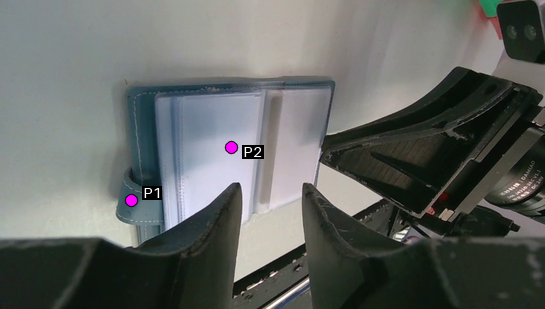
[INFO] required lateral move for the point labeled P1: Left
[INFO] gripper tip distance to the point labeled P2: 42 mm
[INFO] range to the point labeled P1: 136 mm
